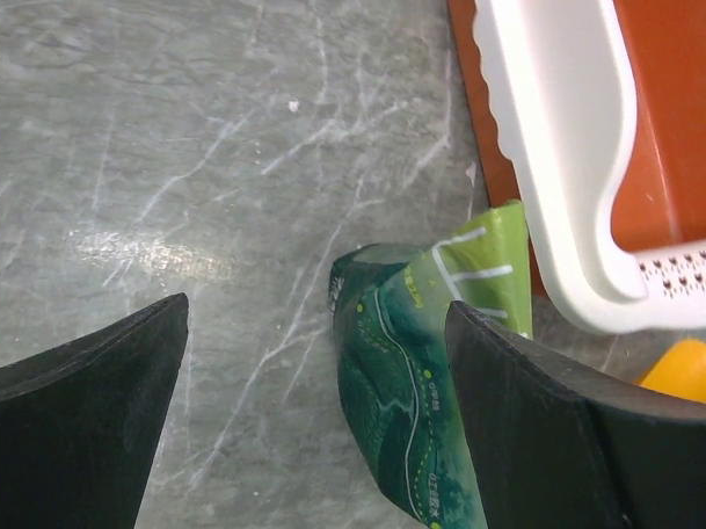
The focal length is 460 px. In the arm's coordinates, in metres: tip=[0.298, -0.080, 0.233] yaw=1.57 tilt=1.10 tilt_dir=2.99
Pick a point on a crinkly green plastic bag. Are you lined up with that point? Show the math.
Crinkly green plastic bag: at (393, 291)
Where the gripper would land if lowered vertically: (248, 326)
Error right in the picture ≈ 0.060 m
Error up in the picture ≈ 0.015 m
Picture right, in the arm's axes = (cos(yaw), sin(yaw)) = (cos(1.57), sin(1.57)) = (0.001, 1.000)
Picture up, in the arm's axes = (-sin(yaw), cos(yaw)) = (-1.000, 0.001)
Move = error right · picture right + error up · picture up = 0.060 · (0.001, 1.000) + 0.015 · (-1.000, 0.001) = (-0.015, 0.060) m
Goal = tip + move = (0.298, -0.080) + (-0.015, 0.060) = (0.283, -0.020) m
Length of the move = √((-0.015)² + 0.060²) = 0.062 m
Lined up (within 0.02 m)? 0.062 ≥ 0.02, so no
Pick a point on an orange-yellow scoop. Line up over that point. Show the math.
Orange-yellow scoop: at (678, 372)
Where the gripper would land if lowered vertically: (248, 326)
Error right in the picture ≈ 0.371 m
Error up in the picture ≈ -0.034 m
Picture right, in the arm's axes = (cos(yaw), sin(yaw)) = (cos(1.57), sin(1.57)) = (0.001, 1.000)
Picture up, in the arm's axes = (-sin(yaw), cos(yaw)) = (-1.000, 0.001)
Move = error right · picture right + error up · picture up = 0.371 · (0.001, 1.000) + (-0.034) · (-1.000, 0.001) = (0.034, 0.371) m
Goal = tip + move = (0.298, -0.080) + (0.034, 0.371) = (0.332, 0.291) m
Length of the move = √(0.034² + 0.371²) = 0.373 m
Lined up before the move (within 0.02 m)? 0.373 ≥ 0.02, so no
